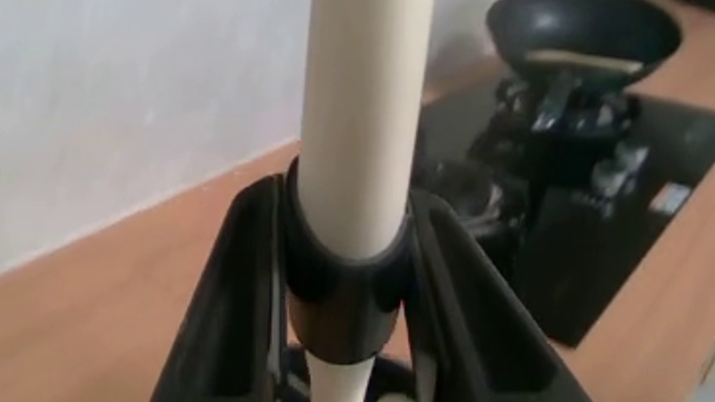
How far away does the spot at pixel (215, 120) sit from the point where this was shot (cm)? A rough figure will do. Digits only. 88
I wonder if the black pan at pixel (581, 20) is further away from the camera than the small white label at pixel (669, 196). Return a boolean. True
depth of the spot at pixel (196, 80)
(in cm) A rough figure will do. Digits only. 82
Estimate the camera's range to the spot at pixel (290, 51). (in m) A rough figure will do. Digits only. 0.92
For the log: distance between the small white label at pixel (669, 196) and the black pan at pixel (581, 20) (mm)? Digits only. 378
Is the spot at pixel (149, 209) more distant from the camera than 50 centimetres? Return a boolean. True
